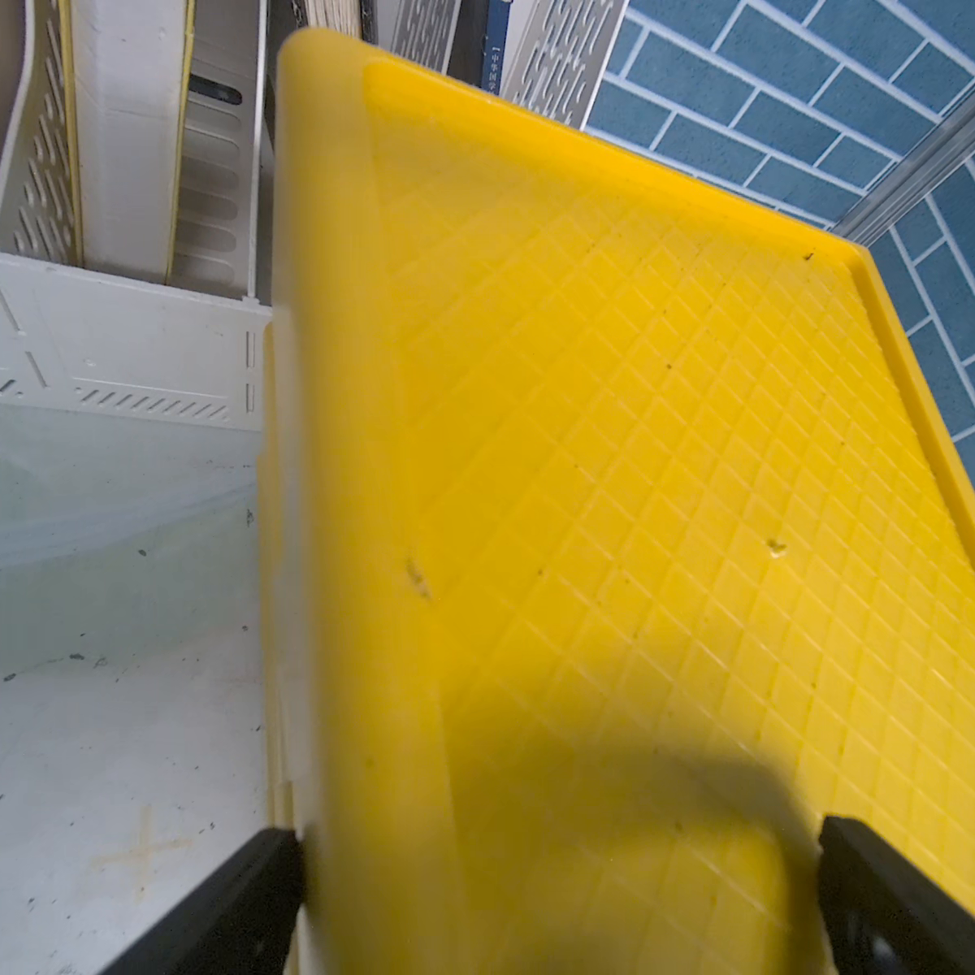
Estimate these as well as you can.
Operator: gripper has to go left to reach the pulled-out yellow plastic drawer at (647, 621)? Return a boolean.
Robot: False
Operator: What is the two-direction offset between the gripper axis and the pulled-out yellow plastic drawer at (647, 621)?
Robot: Right by 1.5 cm / up by 3.2 cm
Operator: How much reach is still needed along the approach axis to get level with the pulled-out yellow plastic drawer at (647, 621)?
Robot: 1.3 cm
